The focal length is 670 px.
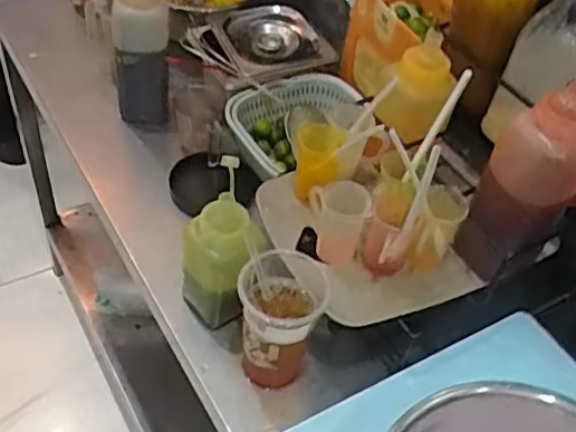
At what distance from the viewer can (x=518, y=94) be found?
0.773m

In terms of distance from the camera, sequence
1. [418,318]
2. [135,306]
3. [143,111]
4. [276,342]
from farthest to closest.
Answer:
1. [135,306]
2. [143,111]
3. [418,318]
4. [276,342]

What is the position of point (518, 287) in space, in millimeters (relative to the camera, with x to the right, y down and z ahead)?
(301, 94, 891)

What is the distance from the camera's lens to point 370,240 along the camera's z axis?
0.754 meters

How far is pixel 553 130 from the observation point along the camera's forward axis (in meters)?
0.644

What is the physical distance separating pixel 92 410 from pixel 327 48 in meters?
0.931

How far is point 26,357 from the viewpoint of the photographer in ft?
4.961

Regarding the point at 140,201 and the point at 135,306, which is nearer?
the point at 140,201

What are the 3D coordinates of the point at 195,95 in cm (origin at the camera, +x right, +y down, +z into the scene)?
(-14.5, -19.0, 106.0)

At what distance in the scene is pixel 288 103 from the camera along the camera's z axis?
3.407 feet

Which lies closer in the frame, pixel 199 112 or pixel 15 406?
pixel 199 112

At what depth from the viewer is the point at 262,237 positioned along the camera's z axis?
2.427 feet

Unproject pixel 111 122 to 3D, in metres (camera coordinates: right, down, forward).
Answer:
(-0.299, -0.159, 1.132)

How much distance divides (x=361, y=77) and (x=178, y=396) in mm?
759

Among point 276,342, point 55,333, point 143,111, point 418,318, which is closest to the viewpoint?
point 276,342

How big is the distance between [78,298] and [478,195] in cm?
101.7

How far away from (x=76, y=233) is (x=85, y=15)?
640 mm

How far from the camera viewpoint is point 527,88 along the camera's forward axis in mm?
760

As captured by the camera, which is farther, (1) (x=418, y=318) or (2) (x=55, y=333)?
(2) (x=55, y=333)

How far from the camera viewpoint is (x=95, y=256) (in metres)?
1.606

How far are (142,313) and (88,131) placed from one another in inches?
17.30

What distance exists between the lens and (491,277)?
29.24 inches

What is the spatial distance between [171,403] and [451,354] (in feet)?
2.661
